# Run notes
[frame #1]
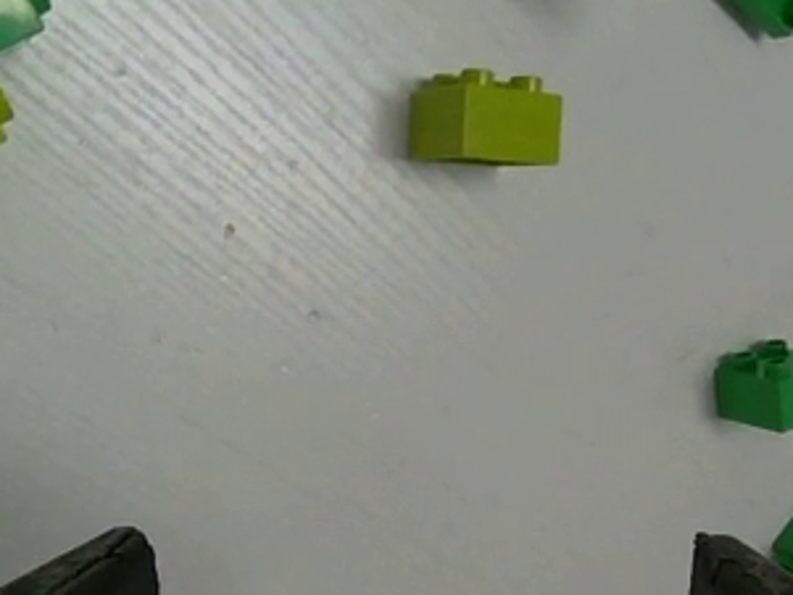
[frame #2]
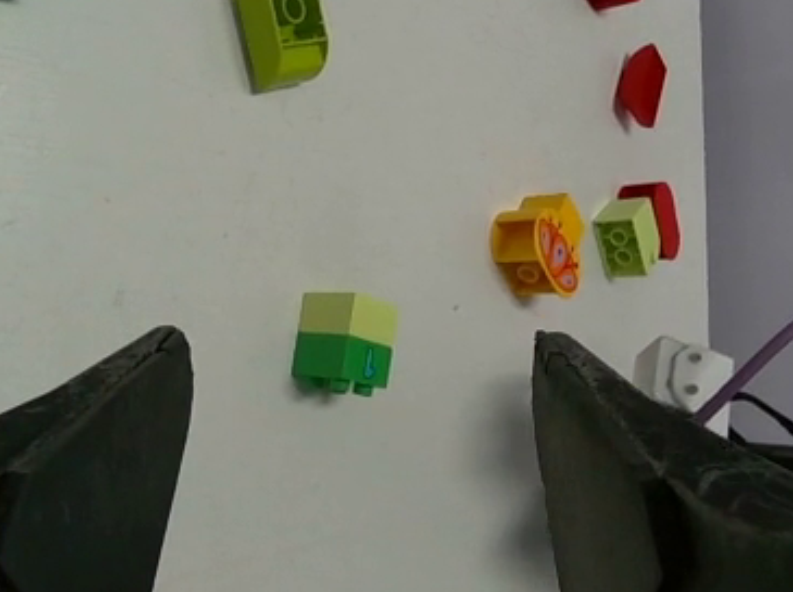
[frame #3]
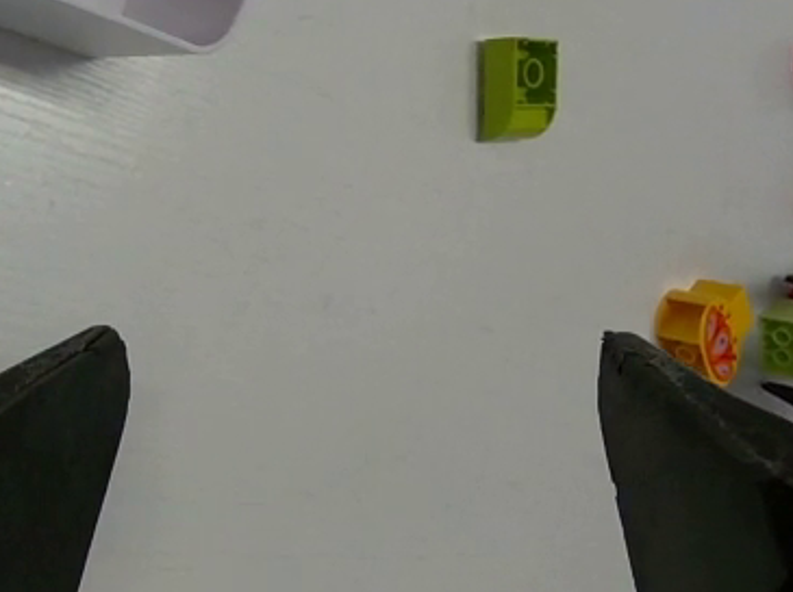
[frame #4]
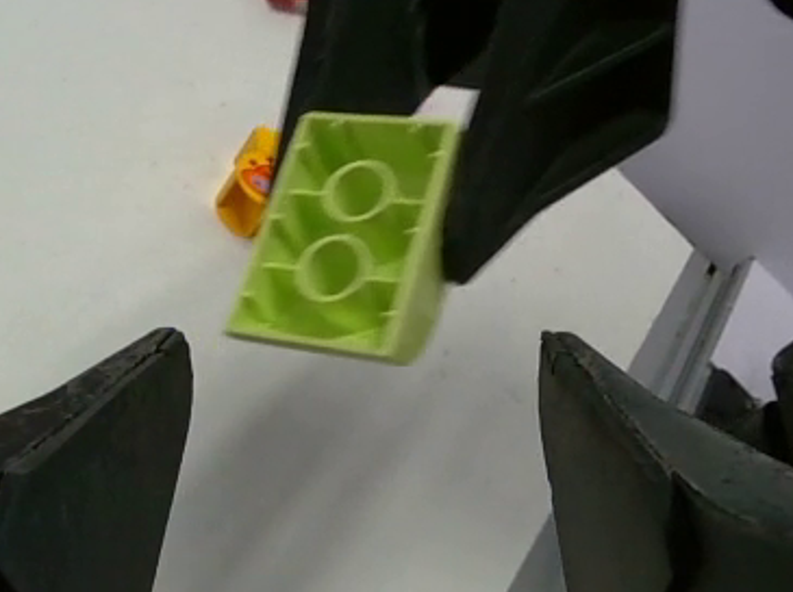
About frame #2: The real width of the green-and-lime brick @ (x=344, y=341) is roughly 4.3cm.
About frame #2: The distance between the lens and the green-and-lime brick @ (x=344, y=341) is 37.3cm.
